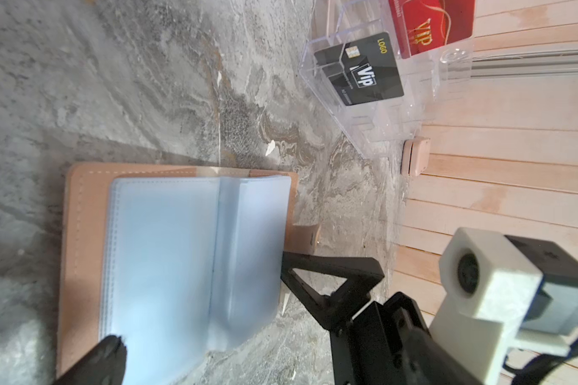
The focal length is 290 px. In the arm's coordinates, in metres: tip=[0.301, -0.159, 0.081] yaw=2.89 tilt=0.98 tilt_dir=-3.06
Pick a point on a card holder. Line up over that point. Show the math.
Card holder: at (171, 257)
Spot straight below the gripper: (163, 289)
Error right in the picture ~ 0.005 m
Error up in the picture ~ 0.012 m
Picture right, in the arm's axes = (cos(yaw), sin(yaw)) = (cos(2.89), sin(2.89)) = (-0.969, 0.249)
Picture up, in the arm's axes = (-sin(yaw), cos(yaw)) = (-0.249, -0.969)
Move = error right * picture right + error up * picture up = 0.005 * (-0.969, 0.249) + 0.012 * (-0.249, -0.969) = (-0.008, -0.010) m
New position = tip + move = (0.301, -0.159) + (-0.008, -0.010) = (0.293, -0.169) m
Length of the move = sqrt((-0.008)**2 + (-0.010)**2) = 0.013 m
Already lined up (within 0.02 m)? 0.013 < 0.02, so yes
